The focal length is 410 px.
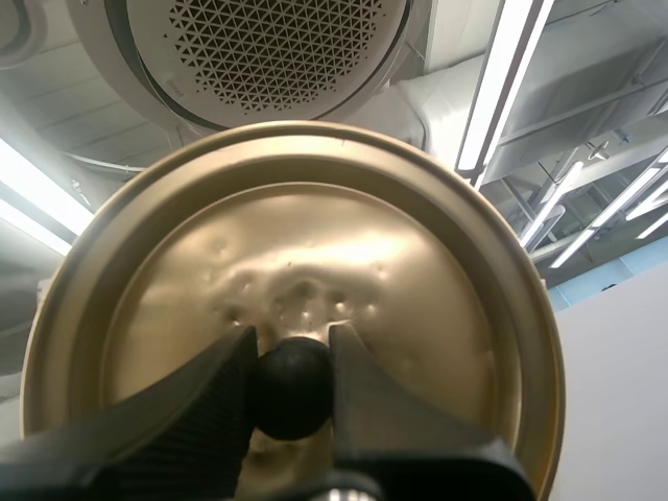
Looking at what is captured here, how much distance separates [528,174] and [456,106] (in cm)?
252.4

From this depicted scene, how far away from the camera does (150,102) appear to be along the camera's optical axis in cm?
118.3

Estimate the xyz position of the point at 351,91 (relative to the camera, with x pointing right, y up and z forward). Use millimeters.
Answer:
(35, 567, 1452)

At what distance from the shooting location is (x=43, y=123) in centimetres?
214.4

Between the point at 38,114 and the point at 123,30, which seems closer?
the point at 123,30

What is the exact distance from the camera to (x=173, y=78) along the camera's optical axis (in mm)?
1144

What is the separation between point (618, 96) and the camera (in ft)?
8.523

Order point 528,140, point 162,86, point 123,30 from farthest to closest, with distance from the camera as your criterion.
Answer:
point 528,140, point 162,86, point 123,30

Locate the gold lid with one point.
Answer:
(312,229)

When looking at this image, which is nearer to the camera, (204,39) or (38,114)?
(204,39)

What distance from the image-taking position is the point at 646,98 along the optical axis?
2795 mm

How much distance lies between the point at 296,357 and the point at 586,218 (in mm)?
5980

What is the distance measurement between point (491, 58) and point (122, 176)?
1.854 metres

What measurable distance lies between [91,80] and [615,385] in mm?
2471

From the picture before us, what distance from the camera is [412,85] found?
2273 millimetres

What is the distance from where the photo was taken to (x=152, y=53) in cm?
105.9

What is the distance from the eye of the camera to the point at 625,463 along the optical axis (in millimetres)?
505

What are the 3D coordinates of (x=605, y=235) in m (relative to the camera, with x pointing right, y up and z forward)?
(3.591, 0.189, 5.462)
